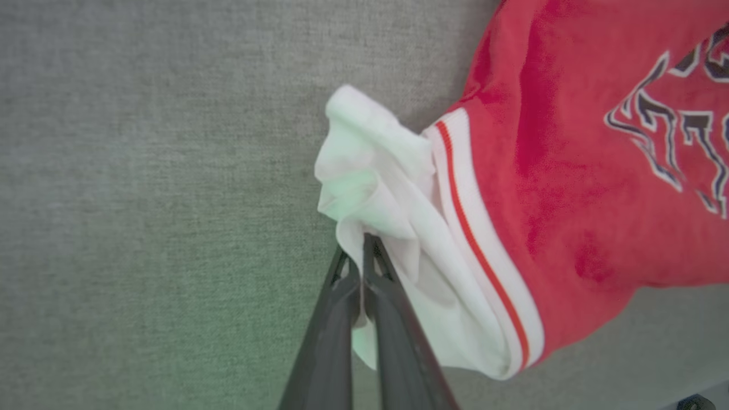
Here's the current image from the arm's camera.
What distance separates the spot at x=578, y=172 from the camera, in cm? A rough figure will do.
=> 12 cm
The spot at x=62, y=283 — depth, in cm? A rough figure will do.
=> 9 cm
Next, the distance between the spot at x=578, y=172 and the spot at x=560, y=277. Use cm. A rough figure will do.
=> 4 cm
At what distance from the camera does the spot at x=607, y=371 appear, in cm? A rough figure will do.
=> 14 cm
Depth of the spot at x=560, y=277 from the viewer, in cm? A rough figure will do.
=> 11 cm
